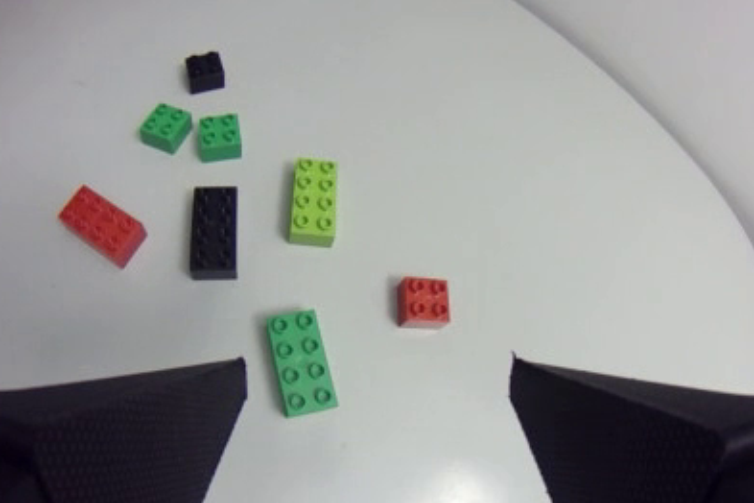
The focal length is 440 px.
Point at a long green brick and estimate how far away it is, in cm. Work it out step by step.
Location: (300, 358)
Opposite edges: (289, 311), (311, 412)
Span in pixels = √((311 - 289)² + (412 - 311)²) = 103 px
Actual span ≈ 6.4 cm
Distance from the camera = focal length × actual span / span in pixels = 440 × 6.4 / 103 = 27.3 cm
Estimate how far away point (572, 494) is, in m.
0.077
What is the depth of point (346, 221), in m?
0.325
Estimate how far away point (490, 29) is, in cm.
49.6
